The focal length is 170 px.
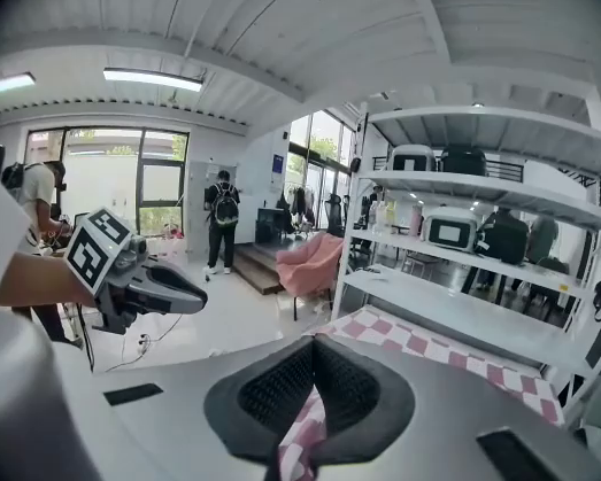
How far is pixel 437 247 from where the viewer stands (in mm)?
813

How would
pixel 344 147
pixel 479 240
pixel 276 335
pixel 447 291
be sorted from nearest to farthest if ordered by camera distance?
pixel 479 240 → pixel 447 291 → pixel 276 335 → pixel 344 147

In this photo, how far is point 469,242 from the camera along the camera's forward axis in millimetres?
713

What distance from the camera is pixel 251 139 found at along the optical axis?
11.494ft

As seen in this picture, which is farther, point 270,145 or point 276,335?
point 270,145

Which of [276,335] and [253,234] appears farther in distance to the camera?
[253,234]

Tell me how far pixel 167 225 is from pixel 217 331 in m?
2.728

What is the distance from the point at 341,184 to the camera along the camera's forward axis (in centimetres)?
588.4

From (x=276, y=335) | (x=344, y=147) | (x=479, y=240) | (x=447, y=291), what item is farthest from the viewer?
(x=344, y=147)

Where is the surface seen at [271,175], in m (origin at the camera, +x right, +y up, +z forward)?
(-0.722, 1.612, 4.159)

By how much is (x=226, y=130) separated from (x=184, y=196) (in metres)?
1.597

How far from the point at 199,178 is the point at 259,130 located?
4.977ft

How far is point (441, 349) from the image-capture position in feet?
1.312

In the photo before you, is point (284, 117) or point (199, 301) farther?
point (284, 117)

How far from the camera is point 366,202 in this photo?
11.849ft

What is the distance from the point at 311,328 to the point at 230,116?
12.962 feet

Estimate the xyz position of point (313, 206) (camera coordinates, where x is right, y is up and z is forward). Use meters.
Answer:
(0.360, 1.011, 5.011)

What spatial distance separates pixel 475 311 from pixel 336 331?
112.7cm

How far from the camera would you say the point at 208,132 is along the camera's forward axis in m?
3.049

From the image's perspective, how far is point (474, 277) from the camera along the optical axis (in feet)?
4.121

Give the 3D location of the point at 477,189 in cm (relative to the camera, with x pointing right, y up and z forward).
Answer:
(109.6, 33.6, 75.0)

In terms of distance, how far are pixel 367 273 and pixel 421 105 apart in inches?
218.90

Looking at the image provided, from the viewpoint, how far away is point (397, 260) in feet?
10.638
